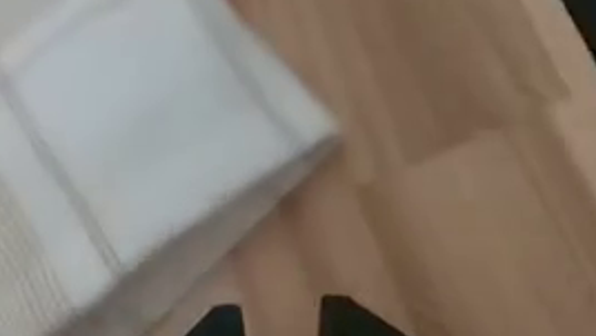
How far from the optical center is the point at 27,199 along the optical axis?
13.3 cm

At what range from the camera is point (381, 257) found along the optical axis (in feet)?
0.47

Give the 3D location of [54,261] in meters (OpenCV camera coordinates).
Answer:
(-0.045, 0.017, 0.129)

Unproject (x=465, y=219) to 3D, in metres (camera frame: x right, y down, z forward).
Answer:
(0.032, 0.010, 0.146)

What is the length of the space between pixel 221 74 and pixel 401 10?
0.04 meters

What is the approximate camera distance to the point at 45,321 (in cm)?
12.6

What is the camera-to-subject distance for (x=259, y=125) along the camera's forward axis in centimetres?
13.9

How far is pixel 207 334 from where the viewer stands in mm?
88

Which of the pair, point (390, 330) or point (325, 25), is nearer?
point (390, 330)

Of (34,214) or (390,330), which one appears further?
(34,214)

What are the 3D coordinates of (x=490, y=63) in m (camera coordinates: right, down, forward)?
(0.039, -0.021, 0.153)

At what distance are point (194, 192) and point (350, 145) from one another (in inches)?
1.40

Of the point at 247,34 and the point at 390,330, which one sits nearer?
the point at 390,330

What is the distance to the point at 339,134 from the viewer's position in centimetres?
14.8

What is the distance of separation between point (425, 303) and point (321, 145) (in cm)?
3.7

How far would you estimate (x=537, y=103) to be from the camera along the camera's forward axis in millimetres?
151

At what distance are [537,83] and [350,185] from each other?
0.04m

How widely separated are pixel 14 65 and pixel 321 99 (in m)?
0.06

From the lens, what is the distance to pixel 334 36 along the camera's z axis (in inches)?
6.16

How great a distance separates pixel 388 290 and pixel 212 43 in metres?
0.06

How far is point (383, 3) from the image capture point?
158mm
